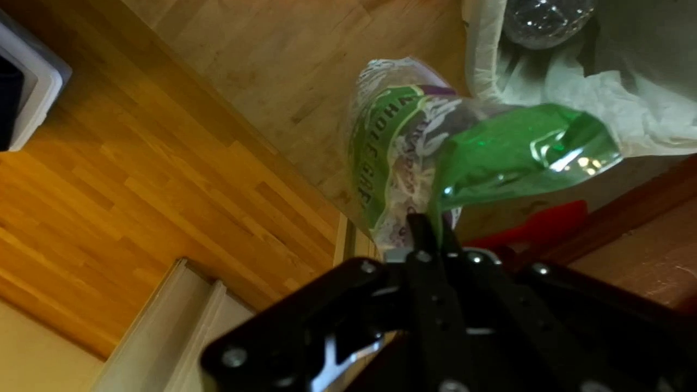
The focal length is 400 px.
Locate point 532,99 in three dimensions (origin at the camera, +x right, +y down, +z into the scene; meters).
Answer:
(0.139, -0.076, 0.307)

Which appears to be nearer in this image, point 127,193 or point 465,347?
point 465,347

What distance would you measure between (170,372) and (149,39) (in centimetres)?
119.2

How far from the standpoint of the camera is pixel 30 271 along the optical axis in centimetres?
189.5

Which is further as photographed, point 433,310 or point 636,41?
point 636,41

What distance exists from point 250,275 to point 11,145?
1015 millimetres

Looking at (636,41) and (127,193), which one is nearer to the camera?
(636,41)

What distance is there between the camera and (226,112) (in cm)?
145.7

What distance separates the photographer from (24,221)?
174.2cm

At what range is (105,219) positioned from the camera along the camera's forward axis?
5.639 ft

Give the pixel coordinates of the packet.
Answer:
[397,158]

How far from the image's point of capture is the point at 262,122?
525mm

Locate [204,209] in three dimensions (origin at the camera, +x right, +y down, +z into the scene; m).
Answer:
(-0.615, 0.051, 1.673)

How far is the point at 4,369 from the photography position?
186.3 cm

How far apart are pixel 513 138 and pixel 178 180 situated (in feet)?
5.403

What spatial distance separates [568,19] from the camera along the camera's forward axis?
27.9 cm

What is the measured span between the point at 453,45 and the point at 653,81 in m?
0.218

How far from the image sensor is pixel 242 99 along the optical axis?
1.676ft
